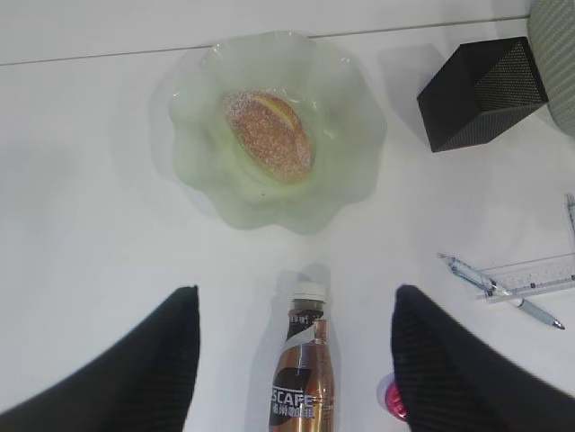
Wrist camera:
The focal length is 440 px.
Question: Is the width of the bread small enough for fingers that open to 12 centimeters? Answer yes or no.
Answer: yes

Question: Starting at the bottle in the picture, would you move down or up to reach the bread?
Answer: up

